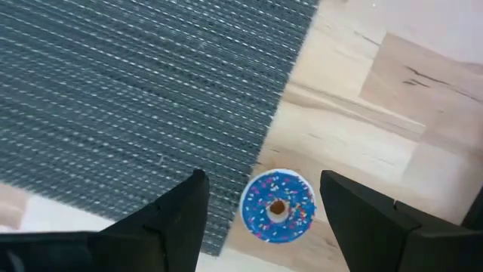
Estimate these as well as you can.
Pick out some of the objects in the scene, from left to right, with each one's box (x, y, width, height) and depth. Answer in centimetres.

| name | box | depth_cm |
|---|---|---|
| dark gray woven placemat | [0, 0, 317, 255] | 16.2 |
| blue toy donut | [239, 169, 77, 74] | 15.9 |

